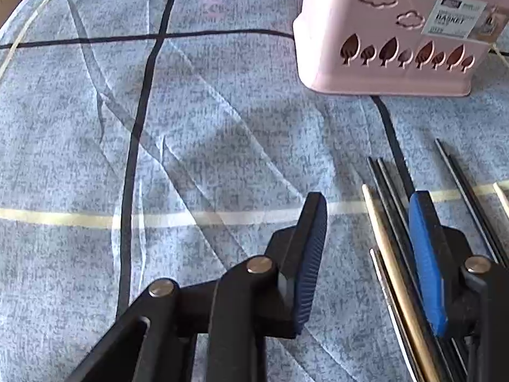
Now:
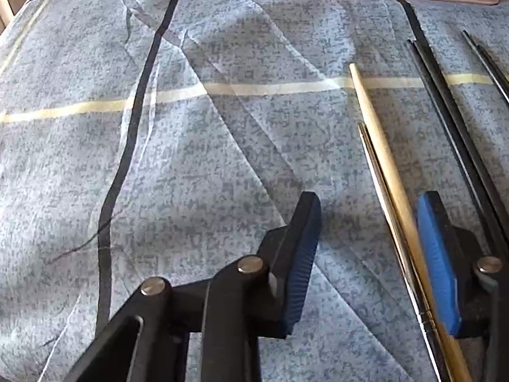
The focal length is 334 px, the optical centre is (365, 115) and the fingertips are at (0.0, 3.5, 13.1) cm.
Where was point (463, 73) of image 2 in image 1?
[435, 190]
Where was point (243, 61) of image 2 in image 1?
[227, 183]
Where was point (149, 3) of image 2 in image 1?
[120, 89]
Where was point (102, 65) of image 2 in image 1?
[79, 168]
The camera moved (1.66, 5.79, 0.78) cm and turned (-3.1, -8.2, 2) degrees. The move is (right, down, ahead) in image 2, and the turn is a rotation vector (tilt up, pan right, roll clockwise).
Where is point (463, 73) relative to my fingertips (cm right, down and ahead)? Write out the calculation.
Same point in image 1: (435, 190)
Lens distortion: small
With the camera's turn undone = (435, 190) rotated by (3.1, 8.2, -2) degrees = (488, 171)
Shift in y = 171 - 73 = 98 px
Pixels from centre = 171 - 115 = 56 px
Depth = (focal length * move down - pixels from centre * move ahead) / shift = (334 * 5.79 - 56 * 0.78) / 98 = (1933.86 - 43.68) / 98 = 1890.18 / 98 = 19.3 cm
Right of the camera: about 5.9 cm
Down from the camera: about -2.5 cm
Offset = (right, down, depth) - fingertips = (5.9, -2.5, 19.3) - (0.0, 3.5, 13.1) = (5.9, -6.0, 6.2) cm
Would the fingertips close on that exact spot? no
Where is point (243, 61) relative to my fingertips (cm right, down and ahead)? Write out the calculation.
Same point in image 1: (227, 183)
Lens distortion: too large to triangulate
Depth by eye: about 16.9 cm
Right of the camera: about -6.6 cm
Down from the camera: about -2.9 cm
Offset = (right, down, depth) - fingertips = (-6.6, -2.9, 16.9) - (0.0, 3.5, 13.1) = (-6.6, -6.4, 3.8) cm
Would the fingertips close on that exact spot? no
